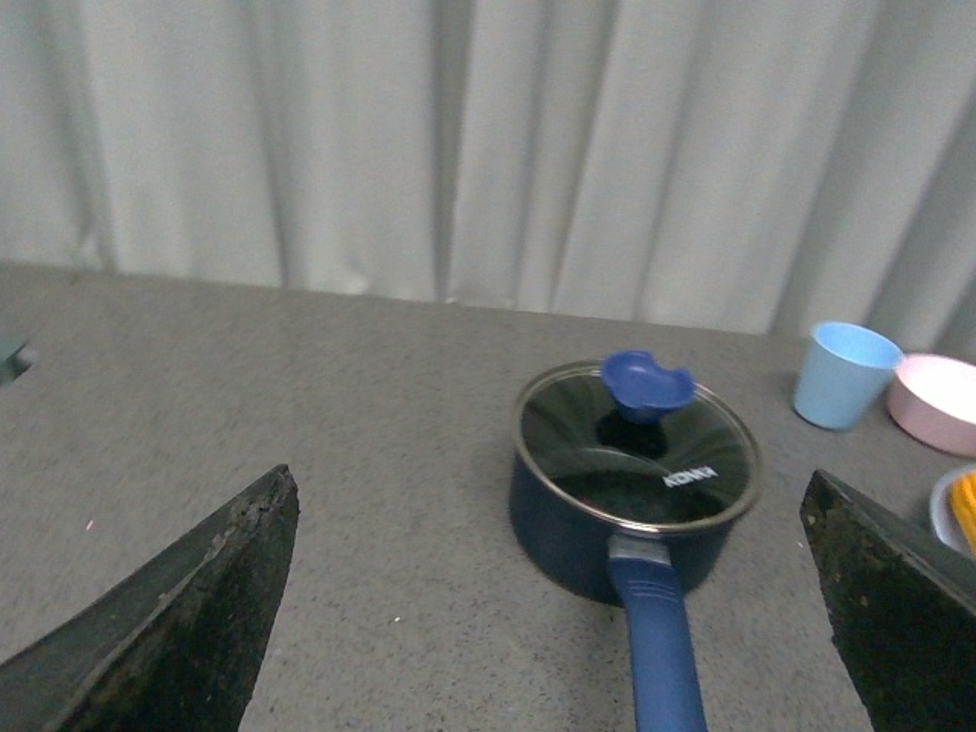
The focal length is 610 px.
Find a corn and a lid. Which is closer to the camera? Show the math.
Corn: pixel (964, 488), depth ≈ 48.2 cm
Lid: pixel (679, 473), depth ≈ 40.0 cm
Depths: 40.0 < 48.2
Answer: lid
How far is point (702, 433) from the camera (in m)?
0.44
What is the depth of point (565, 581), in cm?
40.7
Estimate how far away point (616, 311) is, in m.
0.73
